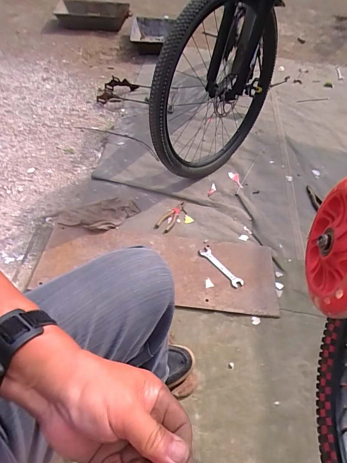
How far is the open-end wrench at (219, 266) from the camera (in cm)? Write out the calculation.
Edges: (203, 248), (241, 286)
Real size across the line of sight: about 17.5 cm
Apparent size = sqrt((241 - 203)^2 + (286 - 248)^2) = 54 px
Focal length: about 310 px
Distance = focal length * real size / apparent size = 310 * 17.5 / 54 = 100.5 cm
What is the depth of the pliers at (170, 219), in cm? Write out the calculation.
Edges: (182, 201), (157, 228)
Real size across the line of sight: about 13.3 cm
Apparent size = sqrt((182 - 157)^2 + (228 - 201)^2) = 37 px
Distance = focal length * real size / apparent size = 310 * 13.3 / 37 = 111.4 cm
